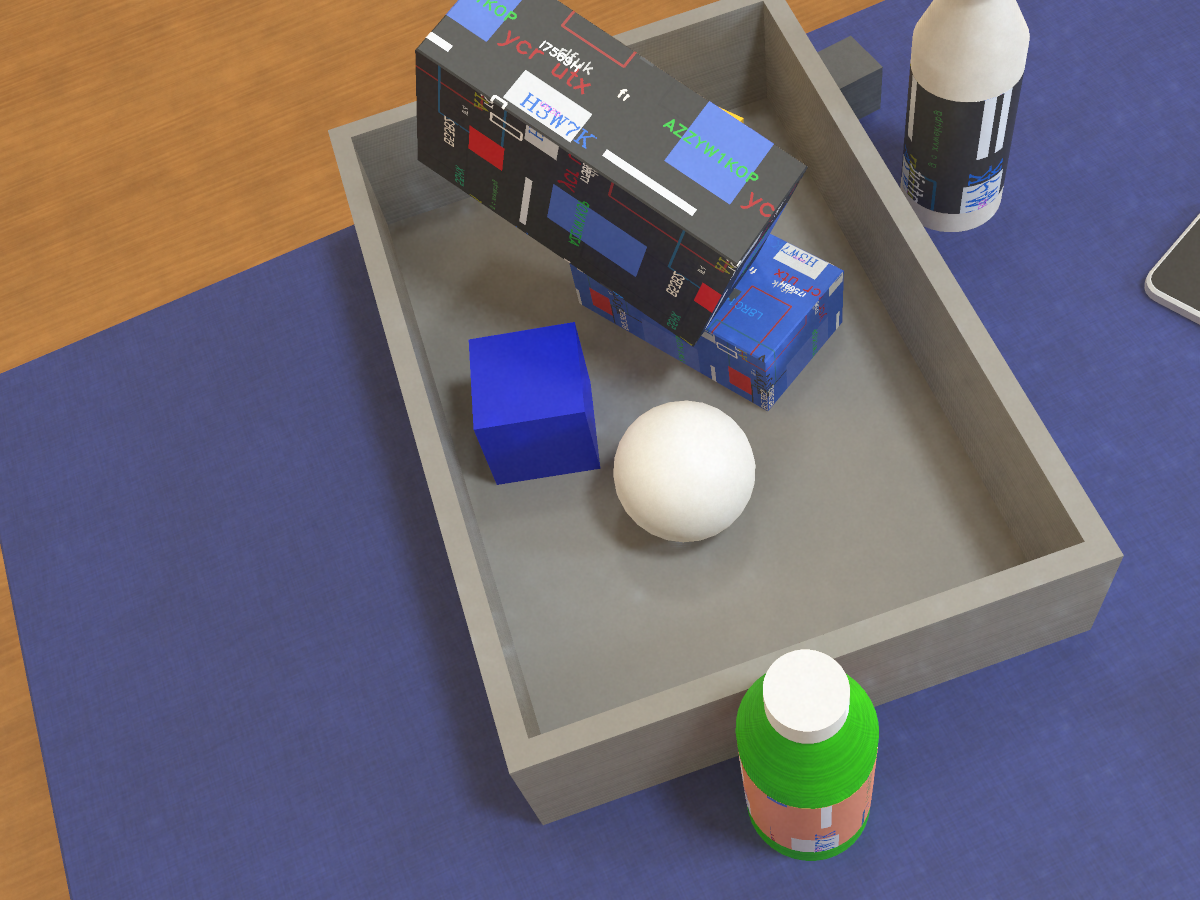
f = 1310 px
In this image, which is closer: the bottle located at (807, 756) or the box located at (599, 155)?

bottle

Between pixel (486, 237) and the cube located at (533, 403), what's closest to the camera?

cube located at (533, 403)

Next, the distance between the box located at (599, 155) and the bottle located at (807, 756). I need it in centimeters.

26.2

